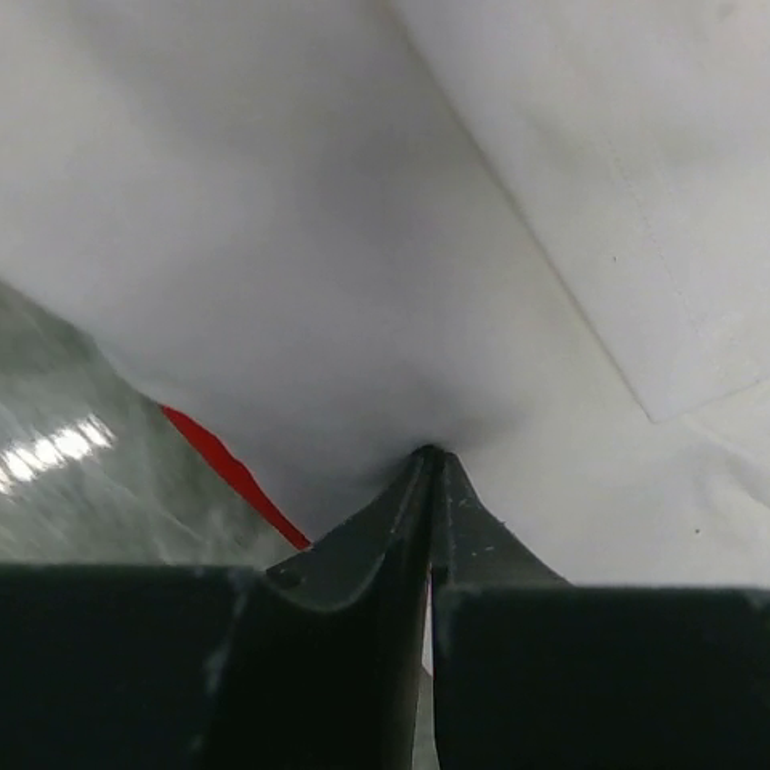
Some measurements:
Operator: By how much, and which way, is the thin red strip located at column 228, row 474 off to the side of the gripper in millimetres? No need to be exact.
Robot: 42 millimeters to the left.
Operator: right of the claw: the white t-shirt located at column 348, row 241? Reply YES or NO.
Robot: NO.
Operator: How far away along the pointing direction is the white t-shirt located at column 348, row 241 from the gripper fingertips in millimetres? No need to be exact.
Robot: Approximately 16 millimeters.
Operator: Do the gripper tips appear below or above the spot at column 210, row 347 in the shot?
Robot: Below.
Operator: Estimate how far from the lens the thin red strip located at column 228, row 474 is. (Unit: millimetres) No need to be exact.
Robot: Approximately 131 millimeters.
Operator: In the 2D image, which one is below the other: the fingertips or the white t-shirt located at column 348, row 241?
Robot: The fingertips.
